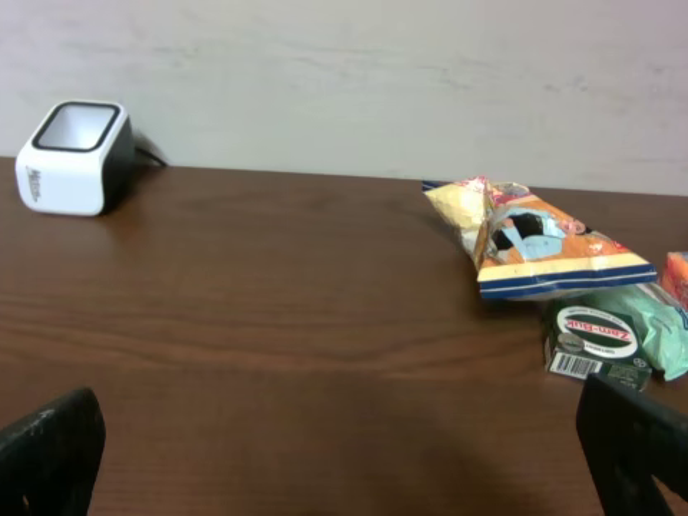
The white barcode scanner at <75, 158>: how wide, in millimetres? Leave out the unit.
115
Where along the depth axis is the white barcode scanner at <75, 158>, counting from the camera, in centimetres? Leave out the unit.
44.5
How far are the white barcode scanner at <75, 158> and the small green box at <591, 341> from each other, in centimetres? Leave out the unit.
47.6
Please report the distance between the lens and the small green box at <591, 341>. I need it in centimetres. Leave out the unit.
33.6
